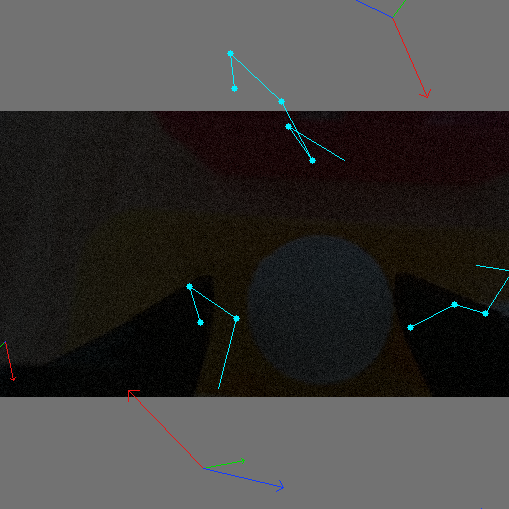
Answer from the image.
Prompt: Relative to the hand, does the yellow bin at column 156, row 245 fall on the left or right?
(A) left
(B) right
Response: A

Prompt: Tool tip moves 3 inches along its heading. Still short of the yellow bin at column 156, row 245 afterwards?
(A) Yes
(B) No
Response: B

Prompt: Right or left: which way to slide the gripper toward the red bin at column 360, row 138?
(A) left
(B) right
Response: B

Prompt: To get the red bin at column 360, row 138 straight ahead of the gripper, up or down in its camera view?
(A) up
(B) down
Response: A

